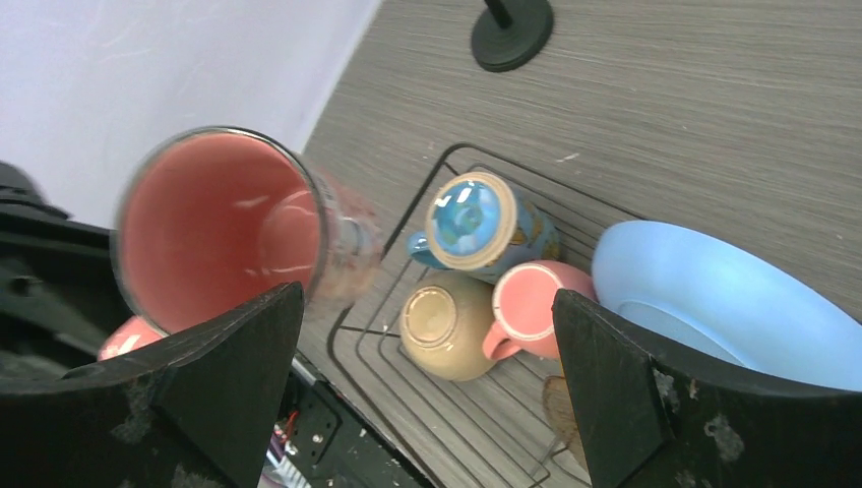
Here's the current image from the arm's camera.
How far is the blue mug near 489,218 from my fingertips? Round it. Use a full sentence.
The distance from the fingertips to the blue mug near 489,218 is 20 cm.
